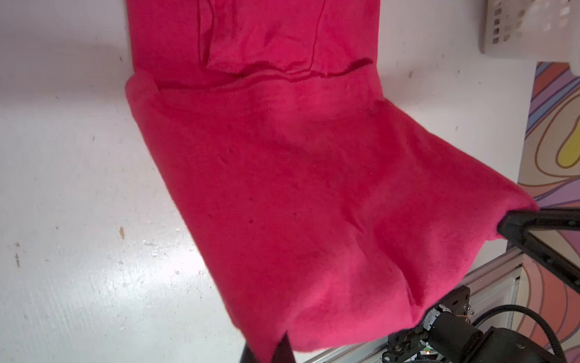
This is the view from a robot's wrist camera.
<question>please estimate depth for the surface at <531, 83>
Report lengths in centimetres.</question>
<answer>About 49.2 centimetres.</answer>
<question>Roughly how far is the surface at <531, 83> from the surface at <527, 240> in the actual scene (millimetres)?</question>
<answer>About 425 millimetres, straight-line.</answer>
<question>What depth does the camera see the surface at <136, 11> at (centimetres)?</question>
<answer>Roughly 18.1 centimetres.</answer>
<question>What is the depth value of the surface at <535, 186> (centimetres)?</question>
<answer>Roughly 57.3 centimetres from the viewpoint.</answer>
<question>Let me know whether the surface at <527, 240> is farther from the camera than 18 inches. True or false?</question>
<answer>false</answer>
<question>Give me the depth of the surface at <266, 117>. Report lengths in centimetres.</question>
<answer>About 22.2 centimetres.</answer>
